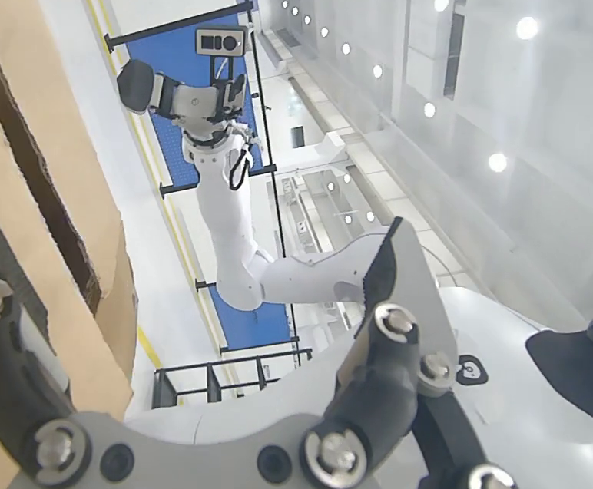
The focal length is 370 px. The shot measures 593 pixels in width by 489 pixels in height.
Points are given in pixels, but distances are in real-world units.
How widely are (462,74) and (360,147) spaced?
2.062m

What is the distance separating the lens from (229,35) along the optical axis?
428 millimetres

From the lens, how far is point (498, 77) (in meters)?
4.557

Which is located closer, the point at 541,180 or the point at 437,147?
the point at 541,180

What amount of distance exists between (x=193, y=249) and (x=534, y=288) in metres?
3.847

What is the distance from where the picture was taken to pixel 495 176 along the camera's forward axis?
200.37 inches

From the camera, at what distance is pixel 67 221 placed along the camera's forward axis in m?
0.211

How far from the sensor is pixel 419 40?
513.0cm

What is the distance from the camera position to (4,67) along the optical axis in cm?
15.4

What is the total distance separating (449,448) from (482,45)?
5.446 metres

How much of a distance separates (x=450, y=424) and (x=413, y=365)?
0.014 meters

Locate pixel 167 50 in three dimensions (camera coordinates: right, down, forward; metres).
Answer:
(-0.940, -1.469, 2.508)

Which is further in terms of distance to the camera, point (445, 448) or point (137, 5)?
point (137, 5)

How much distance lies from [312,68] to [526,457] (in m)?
7.166

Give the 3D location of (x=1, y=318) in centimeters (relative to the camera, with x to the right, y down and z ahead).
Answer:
(-6.1, 1.7, 6.7)

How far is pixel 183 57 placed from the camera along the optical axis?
2.577 m

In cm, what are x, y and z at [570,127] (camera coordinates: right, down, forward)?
(270.8, -117.9, 415.3)

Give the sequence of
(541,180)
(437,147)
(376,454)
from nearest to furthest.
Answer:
(376,454) → (541,180) → (437,147)

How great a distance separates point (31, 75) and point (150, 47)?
2.815 m

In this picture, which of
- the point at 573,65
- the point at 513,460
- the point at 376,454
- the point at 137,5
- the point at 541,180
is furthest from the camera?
the point at 541,180

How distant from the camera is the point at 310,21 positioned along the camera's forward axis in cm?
655.9

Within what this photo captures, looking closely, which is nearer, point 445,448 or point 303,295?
point 445,448

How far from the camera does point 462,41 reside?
4.774 meters
